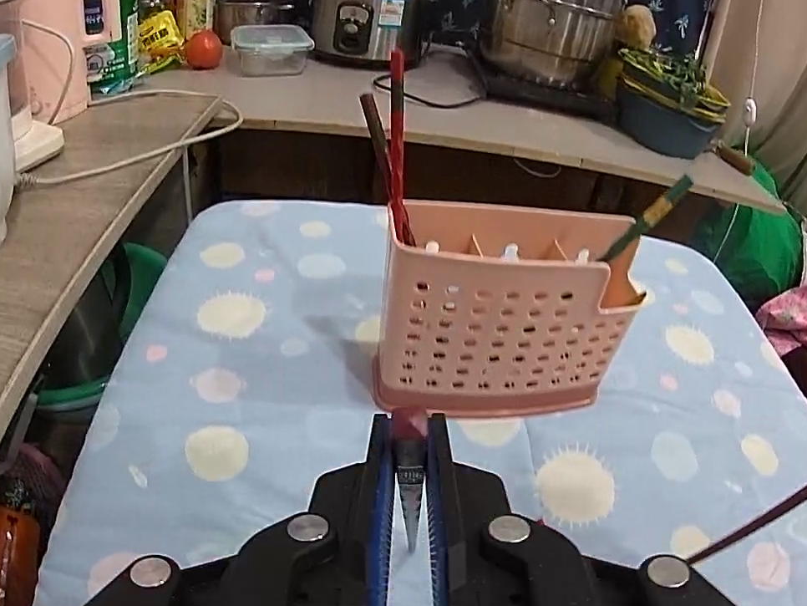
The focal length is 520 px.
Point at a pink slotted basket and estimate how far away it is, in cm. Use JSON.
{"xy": [494, 328], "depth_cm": 33.0}
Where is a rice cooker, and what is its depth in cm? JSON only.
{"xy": [372, 11], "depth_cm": 86.8}
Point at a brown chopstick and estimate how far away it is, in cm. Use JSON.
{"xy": [374, 125], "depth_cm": 31.3}
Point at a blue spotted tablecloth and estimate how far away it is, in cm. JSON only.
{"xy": [259, 369], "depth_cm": 39.2}
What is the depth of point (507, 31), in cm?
87.2
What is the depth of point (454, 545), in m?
0.075
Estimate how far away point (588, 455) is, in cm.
36.2
